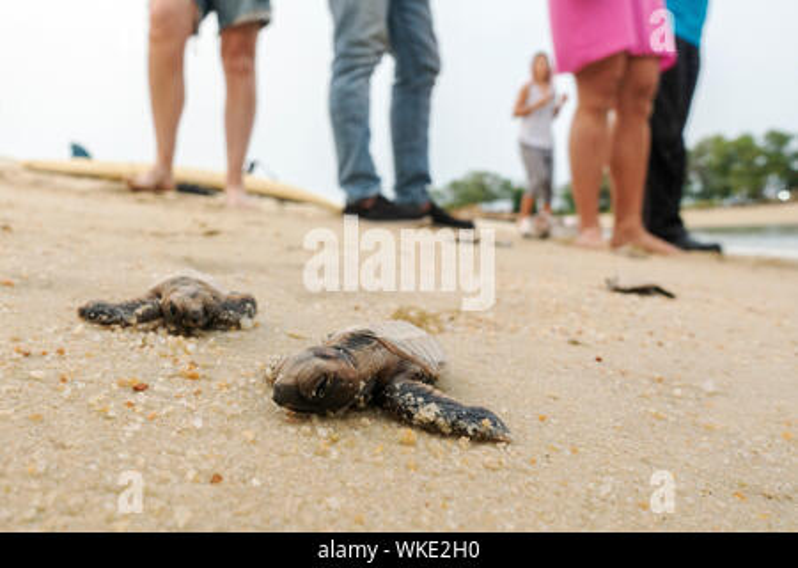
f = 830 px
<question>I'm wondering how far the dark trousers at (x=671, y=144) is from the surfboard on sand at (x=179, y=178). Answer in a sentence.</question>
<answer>Going straight from the surfboard on sand at (x=179, y=178) to the dark trousers at (x=671, y=144) covers 2.18 m.</answer>
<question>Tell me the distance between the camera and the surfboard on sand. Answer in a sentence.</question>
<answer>Seen from the camera, the surfboard on sand lies at a depth of 3.88 m.</answer>
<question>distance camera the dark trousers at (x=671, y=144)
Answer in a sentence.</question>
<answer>In camera coordinates, the dark trousers at (x=671, y=144) have a depth of 3.43 m.</answer>
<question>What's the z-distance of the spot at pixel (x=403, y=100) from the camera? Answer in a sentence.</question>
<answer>Measured from the camera, the spot at pixel (x=403, y=100) is 3.06 m away.</answer>
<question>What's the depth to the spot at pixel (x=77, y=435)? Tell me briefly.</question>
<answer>The depth of the spot at pixel (x=77, y=435) is 1.40 m.</answer>
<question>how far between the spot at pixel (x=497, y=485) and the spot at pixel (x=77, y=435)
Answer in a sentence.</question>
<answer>The distance of the spot at pixel (x=497, y=485) from the spot at pixel (x=77, y=435) is about 0.71 m.</answer>
